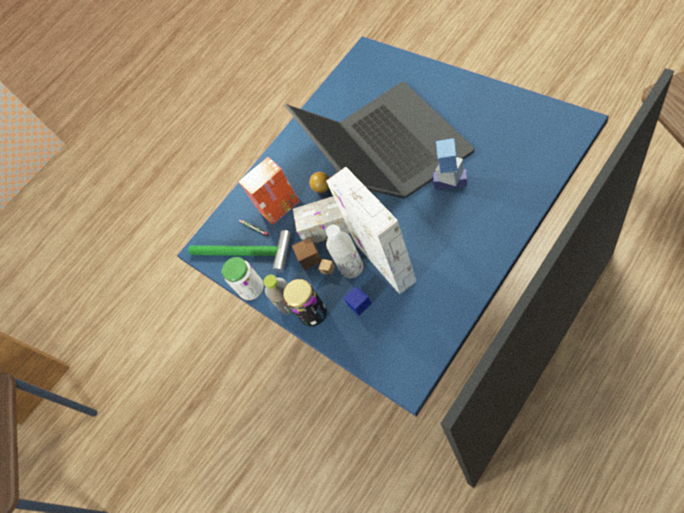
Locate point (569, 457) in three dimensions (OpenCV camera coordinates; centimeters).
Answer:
(67.9, 60.0, 172.2)

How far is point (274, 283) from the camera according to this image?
1313 millimetres

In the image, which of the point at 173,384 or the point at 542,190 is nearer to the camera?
the point at 542,190

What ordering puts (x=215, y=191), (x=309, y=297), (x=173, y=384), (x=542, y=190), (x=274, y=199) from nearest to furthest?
(x=309, y=297), (x=542, y=190), (x=274, y=199), (x=173, y=384), (x=215, y=191)

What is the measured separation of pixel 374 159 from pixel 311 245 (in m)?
0.32

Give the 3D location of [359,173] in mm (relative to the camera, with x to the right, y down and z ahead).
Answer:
(43, -203, 1419)

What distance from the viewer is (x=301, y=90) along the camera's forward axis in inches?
107.43

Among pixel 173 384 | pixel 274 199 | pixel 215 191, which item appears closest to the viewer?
pixel 274 199

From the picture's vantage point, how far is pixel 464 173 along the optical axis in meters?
1.45

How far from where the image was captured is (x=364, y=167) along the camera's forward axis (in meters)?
1.48

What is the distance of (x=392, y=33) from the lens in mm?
2755

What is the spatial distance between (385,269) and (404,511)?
0.87 m

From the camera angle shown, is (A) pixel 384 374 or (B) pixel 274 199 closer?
(A) pixel 384 374

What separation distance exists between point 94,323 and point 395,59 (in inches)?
63.19

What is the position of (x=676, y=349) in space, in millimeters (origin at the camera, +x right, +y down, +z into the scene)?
(1037, 287, 1790)

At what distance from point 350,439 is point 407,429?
0.19 m

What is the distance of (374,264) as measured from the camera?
1431 millimetres

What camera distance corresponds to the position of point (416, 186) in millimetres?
1495

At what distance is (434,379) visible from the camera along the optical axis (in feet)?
4.14

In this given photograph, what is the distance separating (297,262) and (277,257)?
0.170ft

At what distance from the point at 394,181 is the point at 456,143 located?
0.19 meters

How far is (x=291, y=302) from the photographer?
128.8 cm

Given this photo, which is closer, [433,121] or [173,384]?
[433,121]
